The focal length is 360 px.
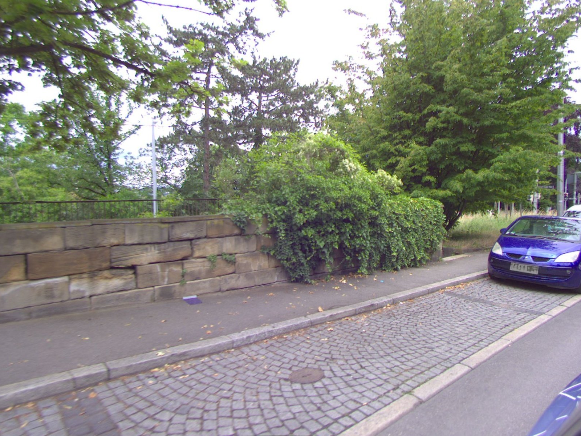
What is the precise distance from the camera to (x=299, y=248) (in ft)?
20.3

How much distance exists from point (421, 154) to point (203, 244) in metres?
8.64

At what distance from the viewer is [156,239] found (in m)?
4.78

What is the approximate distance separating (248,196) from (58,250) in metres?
3.64

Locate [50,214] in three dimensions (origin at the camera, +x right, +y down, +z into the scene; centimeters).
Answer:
(-1478, -23, 2184)

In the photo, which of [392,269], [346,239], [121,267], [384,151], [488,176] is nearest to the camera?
[121,267]

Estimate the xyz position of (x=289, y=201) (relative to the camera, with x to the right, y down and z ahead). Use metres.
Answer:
(-0.02, -0.25, 5.95)

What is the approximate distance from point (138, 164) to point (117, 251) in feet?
69.2

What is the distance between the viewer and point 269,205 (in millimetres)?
6106

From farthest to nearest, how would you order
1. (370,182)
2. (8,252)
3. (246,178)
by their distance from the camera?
(370,182), (246,178), (8,252)

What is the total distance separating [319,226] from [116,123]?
641cm

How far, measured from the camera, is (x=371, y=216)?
745 centimetres

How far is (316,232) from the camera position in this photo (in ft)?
20.7

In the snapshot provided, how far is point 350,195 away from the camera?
6.86 meters

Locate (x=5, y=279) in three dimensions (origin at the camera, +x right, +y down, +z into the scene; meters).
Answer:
(-3.02, 0.63, 3.75)

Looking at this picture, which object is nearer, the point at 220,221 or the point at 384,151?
the point at 220,221

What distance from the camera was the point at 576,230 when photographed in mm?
8516

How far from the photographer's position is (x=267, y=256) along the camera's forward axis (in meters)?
6.04

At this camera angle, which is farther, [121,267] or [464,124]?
[464,124]

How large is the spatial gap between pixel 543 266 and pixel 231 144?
2326 centimetres

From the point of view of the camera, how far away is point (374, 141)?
13.6 m

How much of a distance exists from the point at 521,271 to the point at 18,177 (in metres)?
29.6

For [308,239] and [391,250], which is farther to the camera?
[391,250]
